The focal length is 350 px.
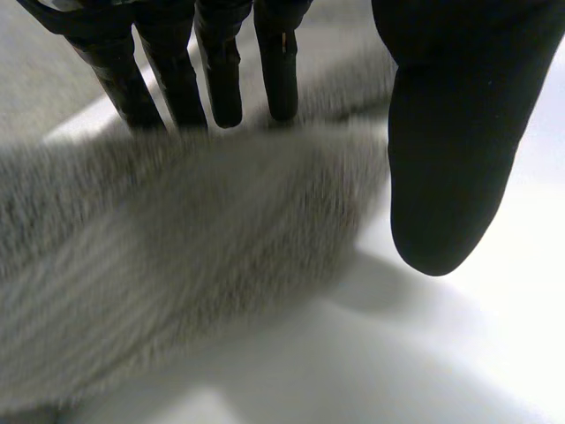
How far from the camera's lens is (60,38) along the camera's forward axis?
529 millimetres

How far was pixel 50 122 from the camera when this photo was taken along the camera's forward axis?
549mm

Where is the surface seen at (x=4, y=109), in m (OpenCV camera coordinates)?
(-0.412, -0.155, 0.508)

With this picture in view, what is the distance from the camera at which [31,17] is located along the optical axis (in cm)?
50.1

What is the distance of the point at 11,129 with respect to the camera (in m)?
0.52

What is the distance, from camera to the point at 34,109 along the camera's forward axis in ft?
1.75

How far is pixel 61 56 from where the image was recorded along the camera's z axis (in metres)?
0.54

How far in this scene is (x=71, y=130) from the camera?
51.8cm

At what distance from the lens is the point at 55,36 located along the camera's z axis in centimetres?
52.5

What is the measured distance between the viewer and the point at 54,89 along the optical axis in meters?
0.54

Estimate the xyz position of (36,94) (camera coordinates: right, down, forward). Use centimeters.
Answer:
(-37.9, -18.6, 52.8)
